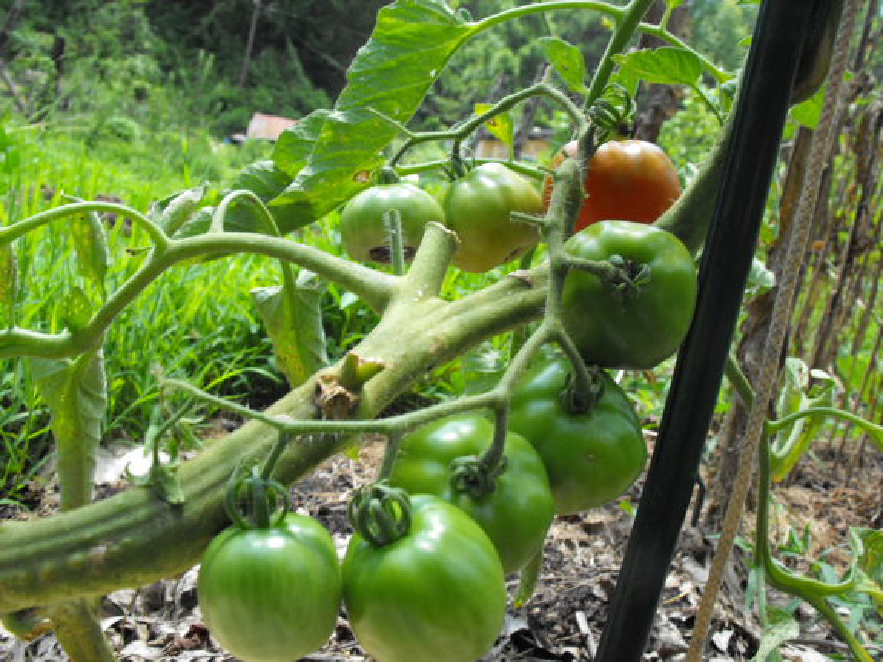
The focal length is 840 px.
Comparing the green tomato near (493, 510) and the ripening orange tomato near (622, 183), the smaller distance from the camera belongs to the green tomato.
Measured point to point, the ripening orange tomato near (622, 183) and the green tomato near (493, 510) are 20.4 centimetres apart.
The real-world length of the ripening orange tomato near (622, 183) comes to approximately 7.0 centimetres.
